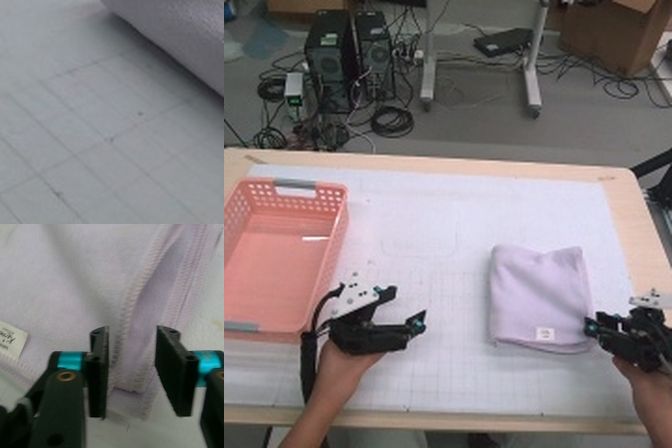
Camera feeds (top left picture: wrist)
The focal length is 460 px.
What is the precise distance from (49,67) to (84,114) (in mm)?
38

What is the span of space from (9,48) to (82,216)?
113 millimetres

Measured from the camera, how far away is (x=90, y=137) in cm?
20.5

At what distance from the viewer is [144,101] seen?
236 mm

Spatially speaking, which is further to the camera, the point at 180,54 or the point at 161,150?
the point at 180,54

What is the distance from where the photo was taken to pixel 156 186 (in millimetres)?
191

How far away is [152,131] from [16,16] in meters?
0.113

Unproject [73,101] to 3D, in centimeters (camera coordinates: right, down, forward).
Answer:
(-1.9, -0.5, 22.2)

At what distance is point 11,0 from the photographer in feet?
0.935

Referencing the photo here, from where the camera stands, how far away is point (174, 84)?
10.07 inches

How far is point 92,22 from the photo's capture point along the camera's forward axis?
0.946 feet

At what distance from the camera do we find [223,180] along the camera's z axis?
20.5 centimetres

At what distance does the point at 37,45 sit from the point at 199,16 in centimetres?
8.7

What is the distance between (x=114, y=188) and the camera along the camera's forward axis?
0.185 metres

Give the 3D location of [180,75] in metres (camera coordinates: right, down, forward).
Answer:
(0.037, -0.020, 0.264)

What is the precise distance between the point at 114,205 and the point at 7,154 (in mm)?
48

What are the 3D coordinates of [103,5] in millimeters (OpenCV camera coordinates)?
(-6, -70, 311)

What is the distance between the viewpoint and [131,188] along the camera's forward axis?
7.36 inches

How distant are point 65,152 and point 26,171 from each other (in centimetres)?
2.1
